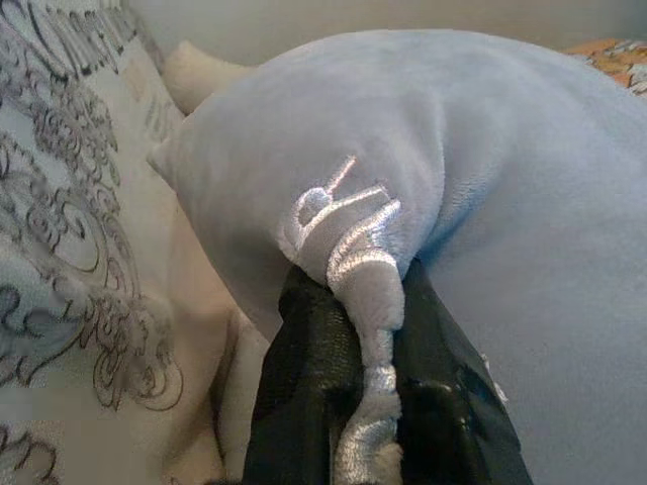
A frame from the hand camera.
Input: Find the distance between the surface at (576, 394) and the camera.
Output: Around 8.4 cm
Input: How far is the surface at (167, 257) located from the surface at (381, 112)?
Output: Around 33.4 cm
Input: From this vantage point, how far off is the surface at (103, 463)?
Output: Around 17.2 cm
